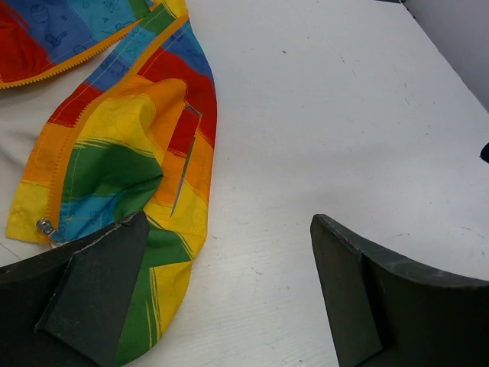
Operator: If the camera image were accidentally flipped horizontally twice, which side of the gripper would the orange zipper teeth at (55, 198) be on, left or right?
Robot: Left.
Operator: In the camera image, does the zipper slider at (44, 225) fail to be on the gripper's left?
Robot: No.
